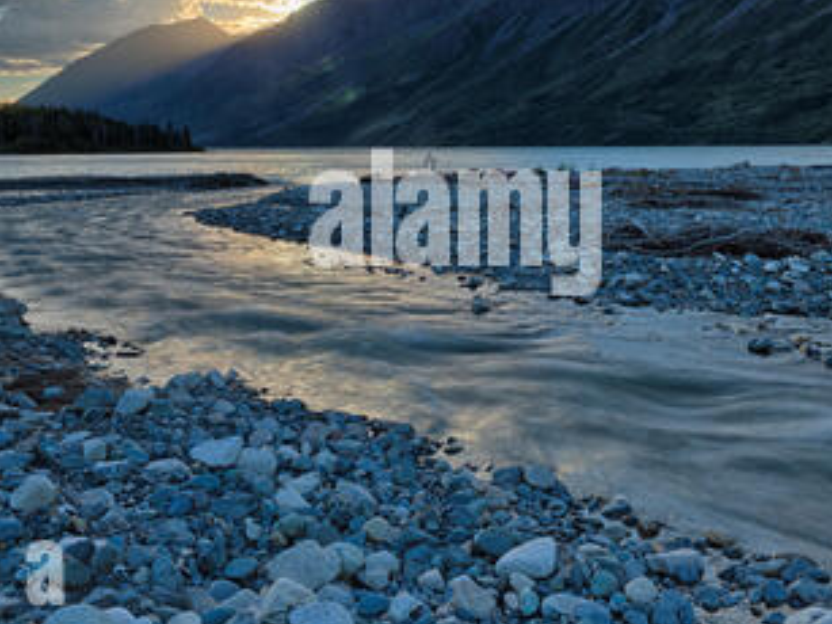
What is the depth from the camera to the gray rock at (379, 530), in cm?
491.0
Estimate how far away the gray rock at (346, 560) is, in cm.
445.3
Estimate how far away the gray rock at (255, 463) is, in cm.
595.1
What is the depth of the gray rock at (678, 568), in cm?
464.5
